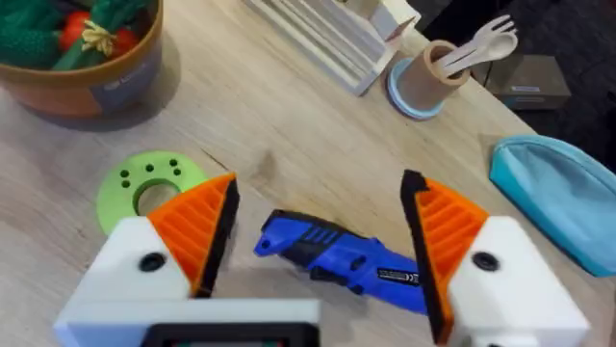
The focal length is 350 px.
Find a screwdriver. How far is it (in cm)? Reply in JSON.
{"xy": [343, 260], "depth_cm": 30.7}
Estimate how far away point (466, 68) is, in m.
0.387
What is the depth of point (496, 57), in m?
0.368
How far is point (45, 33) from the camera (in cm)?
25.1
